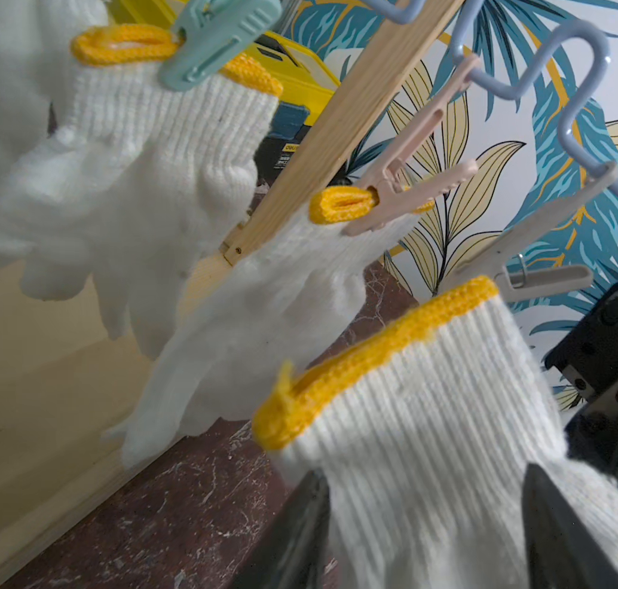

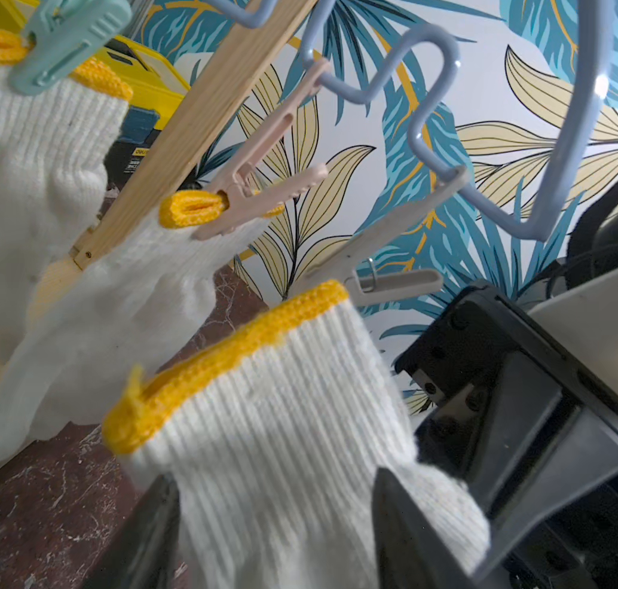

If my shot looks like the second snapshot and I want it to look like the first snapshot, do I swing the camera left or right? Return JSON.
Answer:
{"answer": "left"}
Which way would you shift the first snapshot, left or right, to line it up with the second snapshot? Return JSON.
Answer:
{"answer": "left"}
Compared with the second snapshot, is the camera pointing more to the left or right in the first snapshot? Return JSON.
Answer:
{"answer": "left"}
